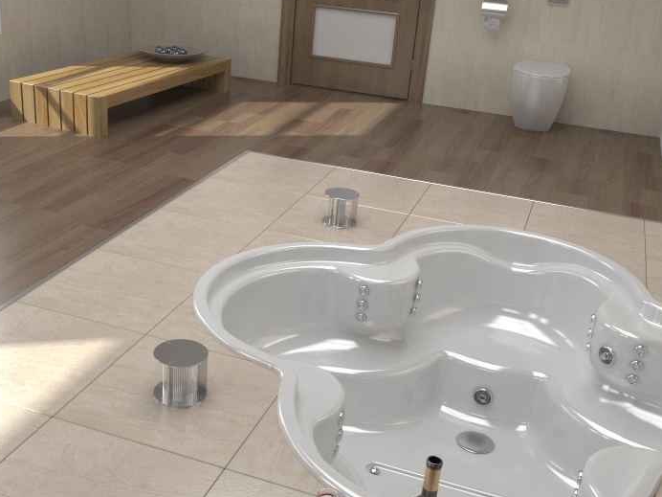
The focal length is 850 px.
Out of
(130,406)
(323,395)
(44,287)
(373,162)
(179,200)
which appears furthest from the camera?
(373,162)

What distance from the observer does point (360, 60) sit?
5.96m

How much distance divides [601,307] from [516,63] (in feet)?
8.38

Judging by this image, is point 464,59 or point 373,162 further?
point 464,59

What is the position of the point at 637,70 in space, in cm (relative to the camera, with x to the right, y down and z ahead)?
(190, -110, 542)

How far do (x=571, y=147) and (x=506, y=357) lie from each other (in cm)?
203

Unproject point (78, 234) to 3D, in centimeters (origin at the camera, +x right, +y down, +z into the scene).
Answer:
(-100, -6, 332)

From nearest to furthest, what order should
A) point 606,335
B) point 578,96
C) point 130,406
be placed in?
1. point 130,406
2. point 606,335
3. point 578,96

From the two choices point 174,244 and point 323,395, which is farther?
point 174,244

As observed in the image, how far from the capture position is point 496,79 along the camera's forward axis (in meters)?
5.69

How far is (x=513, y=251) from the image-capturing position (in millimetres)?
3725

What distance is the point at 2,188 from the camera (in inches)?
147

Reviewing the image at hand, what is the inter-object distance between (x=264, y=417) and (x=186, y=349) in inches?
11.3

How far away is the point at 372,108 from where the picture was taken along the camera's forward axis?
5.65 meters

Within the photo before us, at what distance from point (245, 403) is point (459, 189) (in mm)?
2211

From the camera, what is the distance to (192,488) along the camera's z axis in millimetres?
1986

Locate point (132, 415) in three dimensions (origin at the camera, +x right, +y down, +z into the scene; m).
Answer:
(-0.53, 0.45, 2.24)

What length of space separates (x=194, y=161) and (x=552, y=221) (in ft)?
5.81

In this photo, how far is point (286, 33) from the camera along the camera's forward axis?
19.7 ft

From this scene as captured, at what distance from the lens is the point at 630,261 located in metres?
3.54

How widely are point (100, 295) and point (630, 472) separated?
1731 mm

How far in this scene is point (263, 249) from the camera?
3.29 meters
